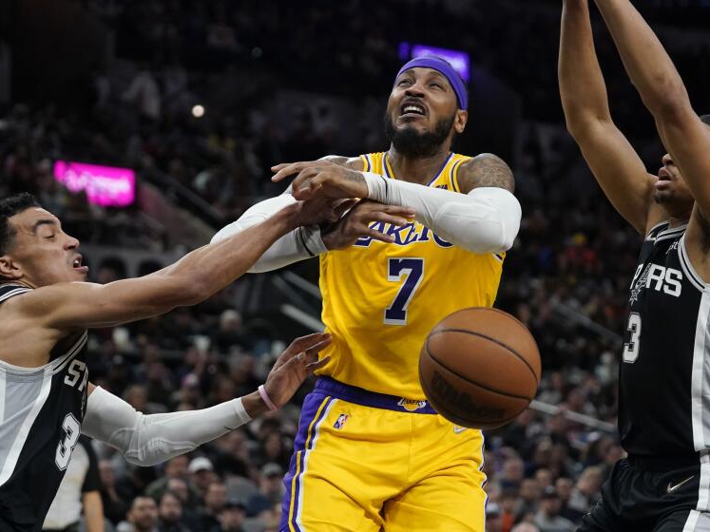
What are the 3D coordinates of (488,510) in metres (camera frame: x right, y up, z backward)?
(1.21, -2.22, -9.34)

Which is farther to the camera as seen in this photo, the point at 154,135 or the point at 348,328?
the point at 154,135

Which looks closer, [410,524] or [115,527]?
[410,524]

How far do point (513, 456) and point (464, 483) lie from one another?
7.79 meters

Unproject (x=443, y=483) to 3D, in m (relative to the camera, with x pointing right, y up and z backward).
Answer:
(0.35, -0.86, -4.07)

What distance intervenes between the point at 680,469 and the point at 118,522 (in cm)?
593

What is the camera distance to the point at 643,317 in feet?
12.6

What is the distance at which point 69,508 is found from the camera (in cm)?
675

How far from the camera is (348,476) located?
13.2ft

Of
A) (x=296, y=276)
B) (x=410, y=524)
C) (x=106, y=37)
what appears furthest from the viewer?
(x=106, y=37)

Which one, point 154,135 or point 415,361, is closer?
point 415,361

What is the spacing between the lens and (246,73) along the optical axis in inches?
854

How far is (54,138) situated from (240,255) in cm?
1290

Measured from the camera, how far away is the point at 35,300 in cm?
377

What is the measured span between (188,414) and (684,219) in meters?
2.26

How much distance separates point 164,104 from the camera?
2024cm

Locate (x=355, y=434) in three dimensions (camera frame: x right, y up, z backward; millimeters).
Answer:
(0, -672, -4110)

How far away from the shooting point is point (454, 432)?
4.20 m

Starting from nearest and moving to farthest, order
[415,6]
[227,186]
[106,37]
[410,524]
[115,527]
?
[410,524]
[115,527]
[227,186]
[106,37]
[415,6]

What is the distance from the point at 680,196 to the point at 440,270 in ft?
3.21

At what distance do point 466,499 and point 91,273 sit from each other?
33.9 feet

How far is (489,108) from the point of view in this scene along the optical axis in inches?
985

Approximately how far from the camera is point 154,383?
34.4 feet
